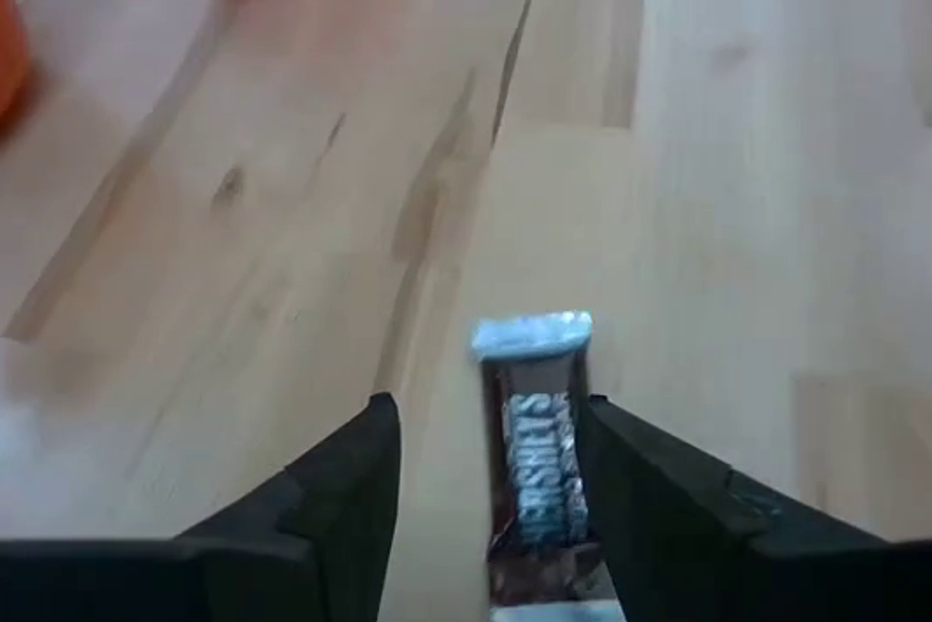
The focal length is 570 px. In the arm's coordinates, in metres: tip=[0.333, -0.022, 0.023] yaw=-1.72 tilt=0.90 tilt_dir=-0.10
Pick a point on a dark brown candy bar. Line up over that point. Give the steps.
Dark brown candy bar: at (536, 461)
Spot straight below the gripper: (489, 473)
Gap right in the image ≈ 0.011 m
Gap up in the image ≈ 0.002 m
Image right, in the arm's axes = (cos(yaw), sin(yaw)) = (cos(-1.72), sin(-1.72)) = (-0.149, -0.989)
Image up, in the arm's axes = (-sin(yaw), cos(yaw)) = (0.989, -0.149)
Move = gap right × image right + gap up × image up = 0.011 × (-0.149, -0.989) + 0.002 × (0.989, -0.149) = (0.000, -0.011) m
Target = tip + move = (0.333, -0.022) + (0.000, -0.011) = (0.333, -0.033) m
Distance to move = √(0.000² + (-0.011)²) = 0.011 m
Already lined up (within 0.02 m)? 0.011 < 0.02, so yes
